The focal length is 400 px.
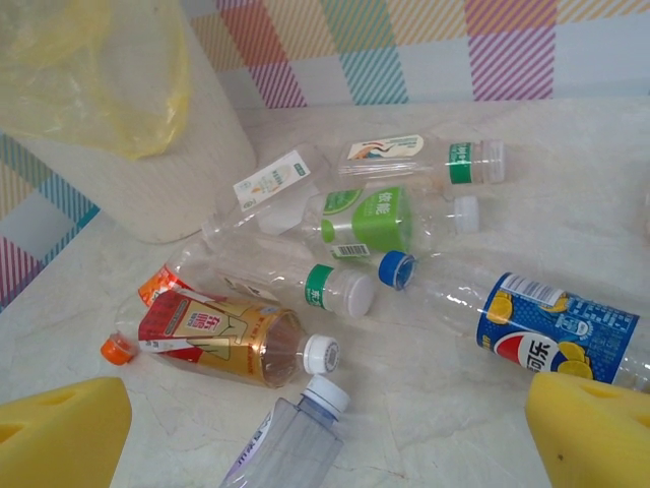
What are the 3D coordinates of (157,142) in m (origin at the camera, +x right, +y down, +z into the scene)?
(-0.176, -0.111, 0.431)

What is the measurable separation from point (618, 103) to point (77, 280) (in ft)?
2.308

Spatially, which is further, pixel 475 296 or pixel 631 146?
pixel 631 146

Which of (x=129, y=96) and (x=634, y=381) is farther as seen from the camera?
(x=129, y=96)

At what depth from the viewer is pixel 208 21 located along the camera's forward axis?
60.6 centimetres

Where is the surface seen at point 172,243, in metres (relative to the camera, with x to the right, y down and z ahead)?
(-0.202, -0.003, 0.543)

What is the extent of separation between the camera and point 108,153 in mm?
422

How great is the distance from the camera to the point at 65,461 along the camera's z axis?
0.074 m

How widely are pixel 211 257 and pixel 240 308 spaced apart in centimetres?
10.3

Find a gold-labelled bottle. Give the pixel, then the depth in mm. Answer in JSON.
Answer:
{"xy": [229, 341], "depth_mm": 313}

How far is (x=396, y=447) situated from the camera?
0.917 ft

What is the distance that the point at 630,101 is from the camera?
0.402 metres

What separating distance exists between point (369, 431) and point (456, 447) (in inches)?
2.43

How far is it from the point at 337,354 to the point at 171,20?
1.231 feet

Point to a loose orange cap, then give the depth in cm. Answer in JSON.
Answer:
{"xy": [117, 351], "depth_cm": 40.7}

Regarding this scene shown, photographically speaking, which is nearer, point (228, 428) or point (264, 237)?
point (228, 428)

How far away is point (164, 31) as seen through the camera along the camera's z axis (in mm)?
404

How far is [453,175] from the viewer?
0.383 m

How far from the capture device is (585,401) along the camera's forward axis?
7.2cm
